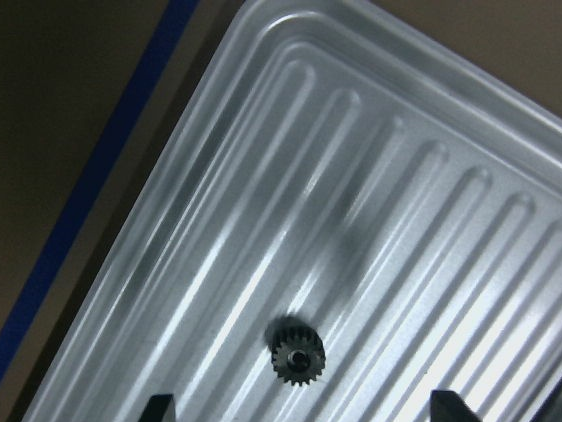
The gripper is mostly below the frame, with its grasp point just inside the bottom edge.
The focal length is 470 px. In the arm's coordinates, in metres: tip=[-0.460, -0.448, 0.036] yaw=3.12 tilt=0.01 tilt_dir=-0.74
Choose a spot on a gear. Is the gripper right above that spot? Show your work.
Gear: pixel (298, 359)
Going straight down, the gripper lands at: (296, 374)
Offset right in the picture ≈ 0.001 m
Offset up in the picture ≈ 0.005 m
Picture right, in the arm's axes = (cos(yaw), sin(yaw)) = (cos(3.12), sin(3.12)) = (-1.000, 0.022)
Picture up, in the arm's axes = (-sin(yaw), cos(yaw)) = (-0.022, -1.000)
Move = offset right × picture right + offset up × picture up = 0.001 × (-1.000, 0.022) + 0.005 × (-0.022, -1.000) = (-0.001, -0.005) m
Target = tip + move = (-0.460, -0.448) + (-0.001, -0.005) = (-0.461, -0.453) m
Distance to move = √((-0.001)² + (-0.005)²) = 0.005 m
Lined up (within 0.02 m)? 0.005 < 0.02, so yes
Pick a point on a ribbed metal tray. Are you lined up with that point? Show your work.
Ribbed metal tray: pixel (349, 180)
Going straight down, the gripper lands at: (296, 374)
Offset right in the picture ≈ 0.022 m
Offset up in the picture ≈ 0.079 m
Picture right, in the arm's axes = (cos(yaw), sin(yaw)) = (cos(3.12), sin(3.12)) = (-1.000, 0.022)
Picture up, in the arm's axes = (-sin(yaw), cos(yaw)) = (-0.022, -1.000)
Move = offset right × picture right + offset up × picture up = 0.022 × (-1.000, 0.022) + 0.079 × (-0.022, -1.000) = (-0.024, -0.079) m
Target = tip + move = (-0.460, -0.448) + (-0.024, -0.079) = (-0.484, -0.527) m
Distance to move = √((-0.024)² + (-0.079)²) = 0.083 m
Lined up (within 0.02 m)? 0.083 ≥ 0.02, so no
